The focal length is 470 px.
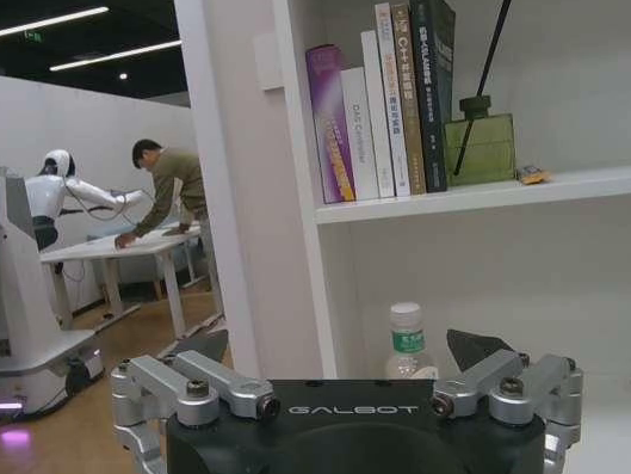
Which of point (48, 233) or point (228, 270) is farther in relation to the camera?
point (48, 233)

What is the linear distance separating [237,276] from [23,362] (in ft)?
7.14

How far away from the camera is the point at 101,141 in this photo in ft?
16.03

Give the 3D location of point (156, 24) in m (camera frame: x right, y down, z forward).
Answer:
(-2.045, -2.738, 5.954)

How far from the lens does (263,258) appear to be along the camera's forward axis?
0.88 m

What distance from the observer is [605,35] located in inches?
26.98

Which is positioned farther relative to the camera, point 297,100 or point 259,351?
point 259,351

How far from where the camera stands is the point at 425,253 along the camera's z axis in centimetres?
80.6

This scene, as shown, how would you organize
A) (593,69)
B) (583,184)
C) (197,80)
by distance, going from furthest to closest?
(197,80) > (593,69) > (583,184)

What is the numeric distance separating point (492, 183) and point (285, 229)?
14.82 inches

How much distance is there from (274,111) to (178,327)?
2864mm

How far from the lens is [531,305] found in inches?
30.83

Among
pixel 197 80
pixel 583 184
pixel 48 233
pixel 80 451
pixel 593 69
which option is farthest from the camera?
pixel 48 233

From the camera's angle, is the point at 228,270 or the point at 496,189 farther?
the point at 228,270

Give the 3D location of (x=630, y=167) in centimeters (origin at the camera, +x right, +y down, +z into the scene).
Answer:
(40.7, -9.0, 60.1)

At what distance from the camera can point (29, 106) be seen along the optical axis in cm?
409.5

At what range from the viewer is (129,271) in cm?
459.4

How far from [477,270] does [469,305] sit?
63mm

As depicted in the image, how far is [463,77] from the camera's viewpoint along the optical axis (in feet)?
2.43

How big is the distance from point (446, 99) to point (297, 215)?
12.86 inches

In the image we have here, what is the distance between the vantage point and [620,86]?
69.3 cm

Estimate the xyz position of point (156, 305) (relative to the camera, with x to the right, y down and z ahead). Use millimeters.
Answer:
(-1502, 642, 4427)

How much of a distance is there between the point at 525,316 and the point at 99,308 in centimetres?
442.3
